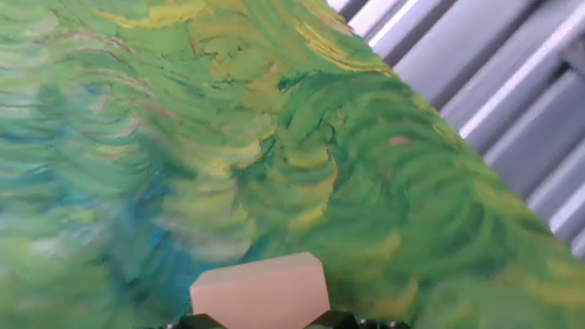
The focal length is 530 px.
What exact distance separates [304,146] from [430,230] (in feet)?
0.307

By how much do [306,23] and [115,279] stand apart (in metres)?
0.198

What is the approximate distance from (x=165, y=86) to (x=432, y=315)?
217 mm

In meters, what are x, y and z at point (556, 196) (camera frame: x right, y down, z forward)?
(0.163, 0.020, 0.333)

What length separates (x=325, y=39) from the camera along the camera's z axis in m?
0.327

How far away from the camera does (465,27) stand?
0.332 metres

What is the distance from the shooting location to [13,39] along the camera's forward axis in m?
0.321

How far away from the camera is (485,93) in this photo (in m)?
0.332

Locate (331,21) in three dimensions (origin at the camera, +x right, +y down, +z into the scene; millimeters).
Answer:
(24, -88, 327)

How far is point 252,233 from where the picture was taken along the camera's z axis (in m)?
0.326

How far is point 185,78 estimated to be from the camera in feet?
1.062

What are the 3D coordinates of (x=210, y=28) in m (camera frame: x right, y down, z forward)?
(-0.050, -0.084, 0.324)

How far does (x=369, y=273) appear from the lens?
328 mm

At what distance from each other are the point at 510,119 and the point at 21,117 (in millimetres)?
302

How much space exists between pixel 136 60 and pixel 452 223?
21.9 cm

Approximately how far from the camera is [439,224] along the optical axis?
32.9 centimetres

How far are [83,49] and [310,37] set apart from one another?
13.9 centimetres

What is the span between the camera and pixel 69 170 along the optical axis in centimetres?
32.2
